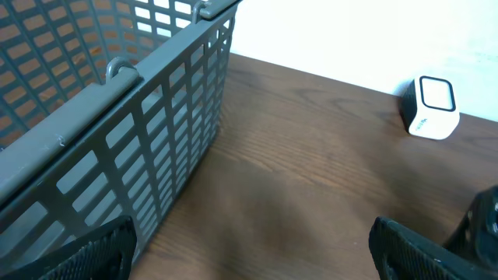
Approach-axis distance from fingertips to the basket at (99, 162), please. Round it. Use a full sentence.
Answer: To be level with the basket, the gripper must still advance 6cm.
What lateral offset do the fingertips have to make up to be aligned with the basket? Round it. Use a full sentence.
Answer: The horizontal offset in the image from the tool tip to the basket is 9cm to the left.
